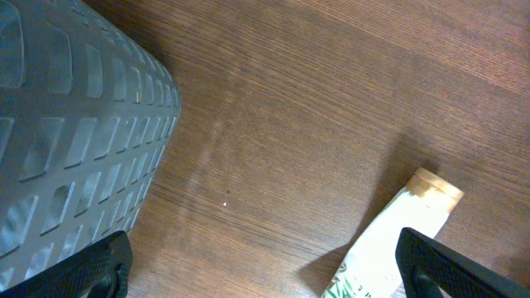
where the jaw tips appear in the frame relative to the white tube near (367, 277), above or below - Above
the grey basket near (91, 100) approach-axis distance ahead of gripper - 5.2cm
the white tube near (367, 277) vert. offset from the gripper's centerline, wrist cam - 18.1cm down
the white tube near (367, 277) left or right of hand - Right
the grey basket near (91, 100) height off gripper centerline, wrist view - 3.8cm up
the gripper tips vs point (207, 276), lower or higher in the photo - Higher
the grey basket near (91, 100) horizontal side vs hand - Left
